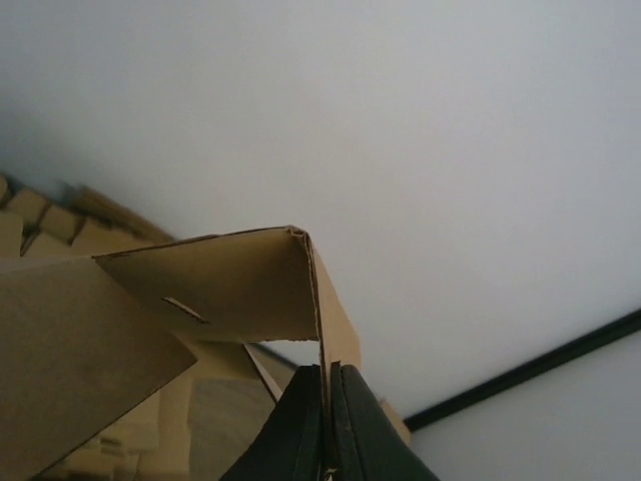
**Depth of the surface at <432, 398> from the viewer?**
about 998 millimeters

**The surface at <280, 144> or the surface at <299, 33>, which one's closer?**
the surface at <299, 33>

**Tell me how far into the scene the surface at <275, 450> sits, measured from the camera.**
about 56 millimeters

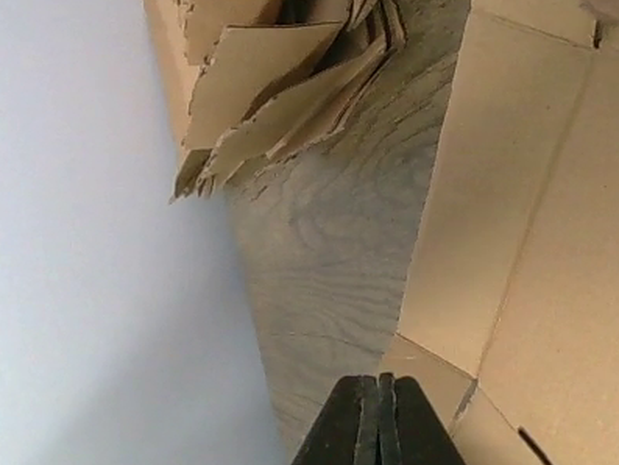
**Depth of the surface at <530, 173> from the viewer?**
about 229 millimeters

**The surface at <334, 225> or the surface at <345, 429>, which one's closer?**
the surface at <345, 429>

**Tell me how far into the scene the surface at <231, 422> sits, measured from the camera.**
about 763 millimeters

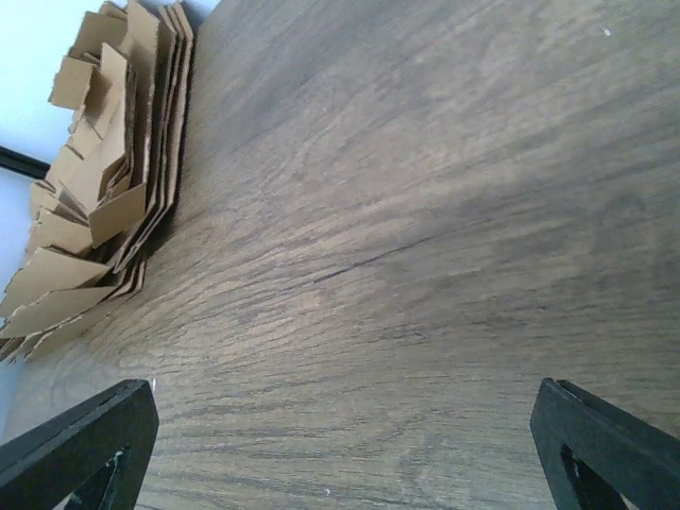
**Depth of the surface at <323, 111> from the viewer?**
about 270 millimeters

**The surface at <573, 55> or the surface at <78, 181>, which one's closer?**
the surface at <573, 55>

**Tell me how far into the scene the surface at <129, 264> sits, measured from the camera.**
about 396 millimeters

